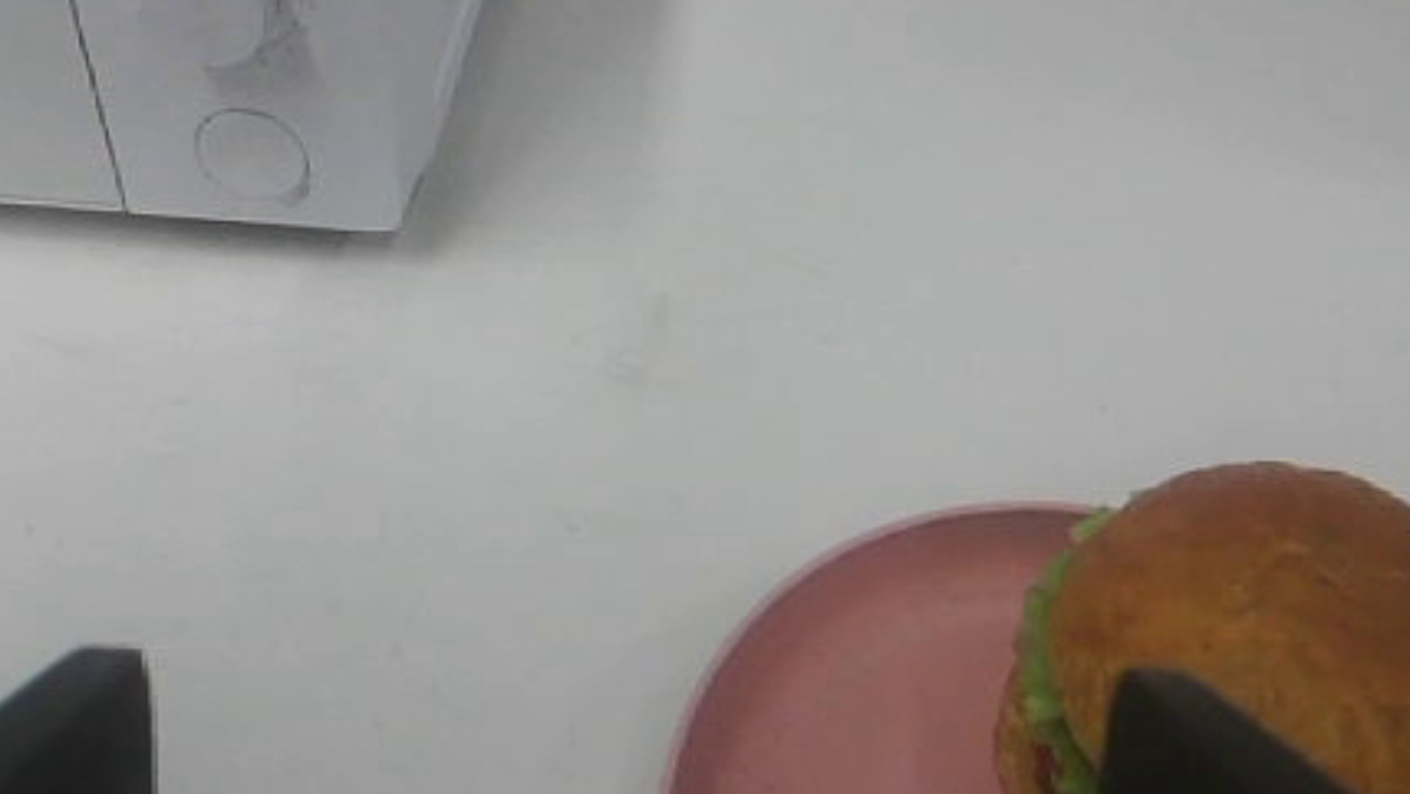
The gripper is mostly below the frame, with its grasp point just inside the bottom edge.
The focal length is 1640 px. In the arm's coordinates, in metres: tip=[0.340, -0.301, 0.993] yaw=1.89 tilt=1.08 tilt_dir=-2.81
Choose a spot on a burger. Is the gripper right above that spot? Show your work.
Burger: at (1286, 647)
Spot straight below the gripper: below the picture
Error right in the picture ≈ 0.124 m
Error up in the picture ≈ 0.107 m
Picture right, in the arm's axes = (cos(yaw), sin(yaw)) = (cos(1.89), sin(1.89)) = (-0.314, 0.949)
Picture up, in the arm's axes = (-sin(yaw), cos(yaw)) = (-0.949, -0.314)
Move = error right · picture right + error up · picture up = 0.124 · (-0.314, 0.949) + 0.107 · (-0.949, -0.314) = (-0.140, 0.084) m
Target = tip + move = (0.340, -0.301) + (-0.140, 0.084) = (0.200, -0.217) m
Length of the move = √((-0.140)² + 0.084²) = 0.163 m
Lined up (within 0.02 m)? 0.163 ≥ 0.02, so no
